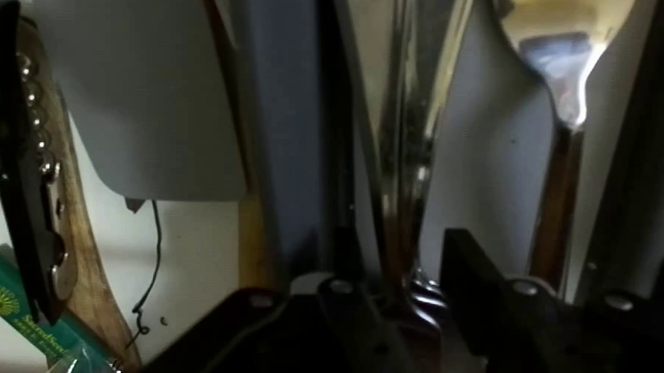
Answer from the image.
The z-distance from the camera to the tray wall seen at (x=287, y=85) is 0.138 metres.
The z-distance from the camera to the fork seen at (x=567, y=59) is 0.156 metres.
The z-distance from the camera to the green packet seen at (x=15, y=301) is 0.221 metres.
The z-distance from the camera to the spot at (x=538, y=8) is 0.151 metres.
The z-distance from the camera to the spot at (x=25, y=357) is 0.265 metres.
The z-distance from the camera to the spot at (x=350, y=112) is 0.175 metres.
